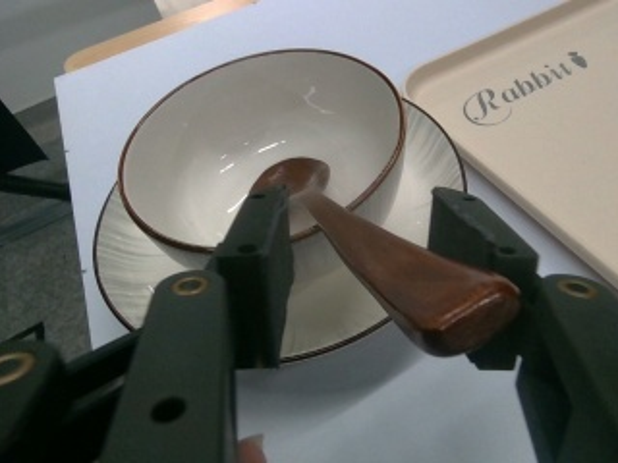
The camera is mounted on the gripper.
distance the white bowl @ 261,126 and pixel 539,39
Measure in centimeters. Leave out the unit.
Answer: 22.5
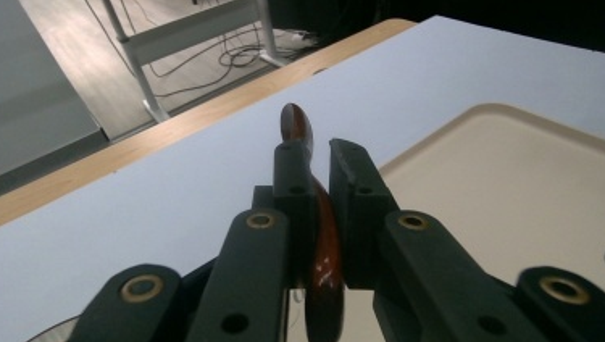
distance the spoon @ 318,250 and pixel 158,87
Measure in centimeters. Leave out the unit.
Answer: 227.7
